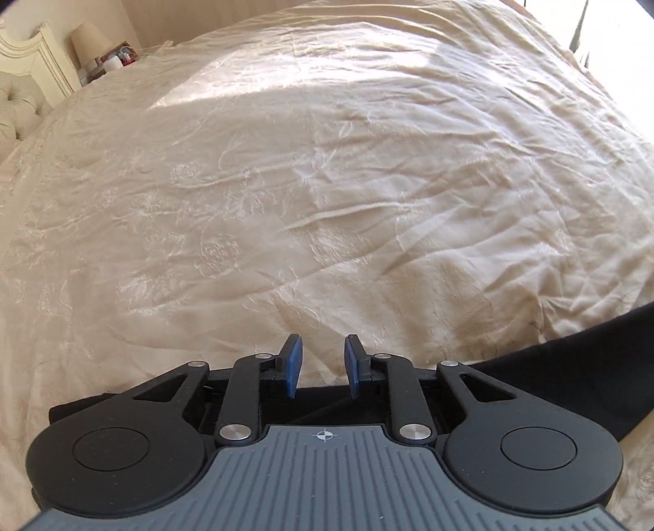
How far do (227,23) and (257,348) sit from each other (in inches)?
85.35

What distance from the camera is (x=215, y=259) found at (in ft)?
1.017

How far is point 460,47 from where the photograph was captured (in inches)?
21.61

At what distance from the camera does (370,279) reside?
0.275m

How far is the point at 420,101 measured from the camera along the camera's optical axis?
41.1cm

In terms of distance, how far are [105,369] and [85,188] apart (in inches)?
16.48

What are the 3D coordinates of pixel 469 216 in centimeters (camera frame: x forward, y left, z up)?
(29.6, -15.7, 6.0)

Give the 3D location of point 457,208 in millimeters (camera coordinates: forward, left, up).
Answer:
(302, -145, 69)

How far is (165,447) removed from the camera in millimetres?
51

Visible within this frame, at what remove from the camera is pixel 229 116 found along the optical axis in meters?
0.472

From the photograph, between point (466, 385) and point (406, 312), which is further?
point (406, 312)

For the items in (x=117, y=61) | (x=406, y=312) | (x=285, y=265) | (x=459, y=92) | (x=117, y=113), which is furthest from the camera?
(x=117, y=61)

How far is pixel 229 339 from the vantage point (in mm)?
262

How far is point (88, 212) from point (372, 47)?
70.1cm

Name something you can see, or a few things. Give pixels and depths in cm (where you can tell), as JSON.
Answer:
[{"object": "lamp", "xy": [88, 41]}, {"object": "cream embroidered bedspread", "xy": [327, 184], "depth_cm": 33.8}, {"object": "black pants", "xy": [572, 375], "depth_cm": 19.2}]

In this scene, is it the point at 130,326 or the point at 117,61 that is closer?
the point at 130,326

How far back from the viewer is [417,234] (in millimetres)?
288

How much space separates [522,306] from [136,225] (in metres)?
0.474
